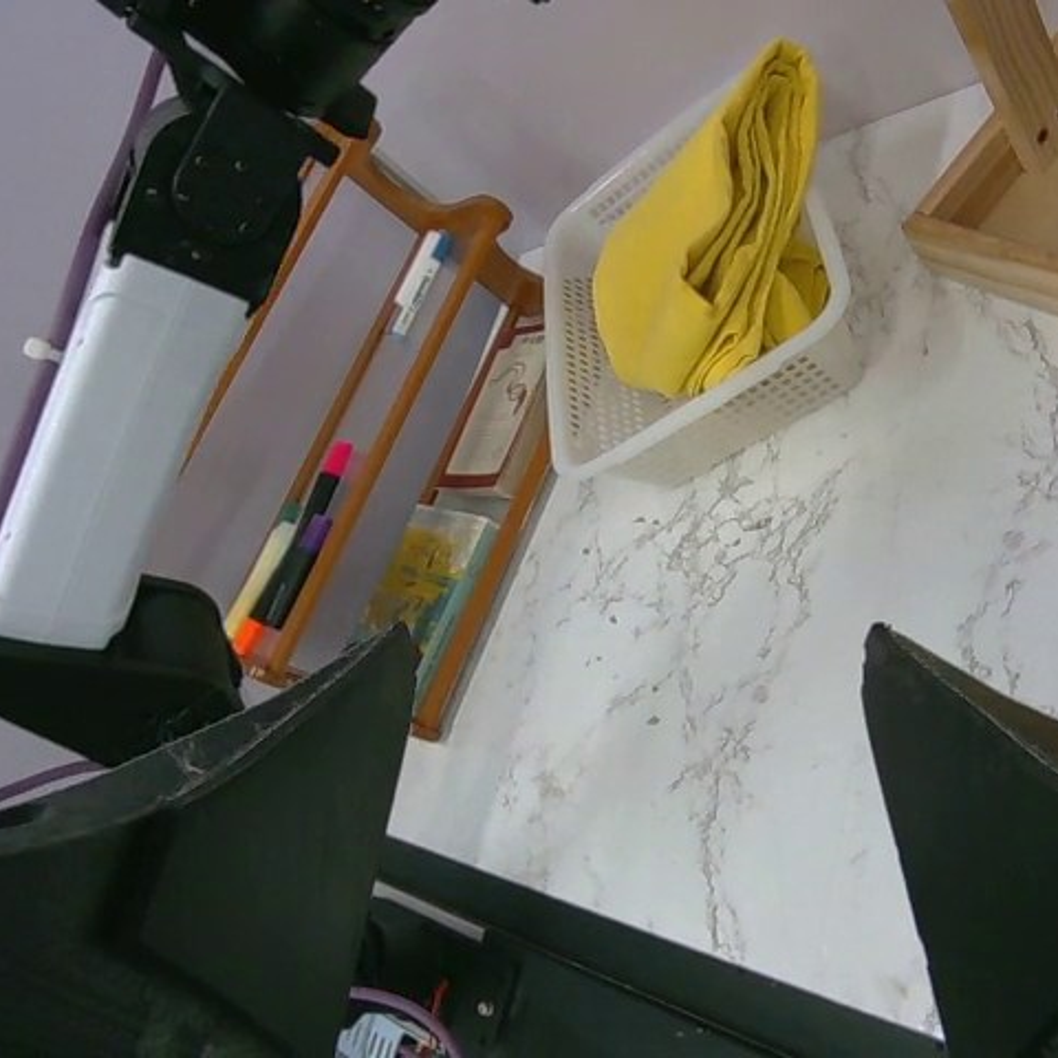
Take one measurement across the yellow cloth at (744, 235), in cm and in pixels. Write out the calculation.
Physical size ~ 22.7 cm
Edge pixels: (622, 380), (815, 153)
Size in pixels = sqrt((815 - 622)**2 + (380 - 153)**2) = 298 px
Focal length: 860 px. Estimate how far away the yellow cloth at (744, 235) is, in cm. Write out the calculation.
Distance from the camera = focal length * physical size / size in pixels = 860 * 22.7 / 298 = 65.5 cm
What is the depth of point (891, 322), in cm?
66.5
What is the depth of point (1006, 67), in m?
0.565
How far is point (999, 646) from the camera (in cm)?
50.6
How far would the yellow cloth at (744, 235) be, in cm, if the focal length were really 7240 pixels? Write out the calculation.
Distance from the camera = focal length * physical size / size in pixels = 7240 * 22.7 / 298 = 551.5 cm
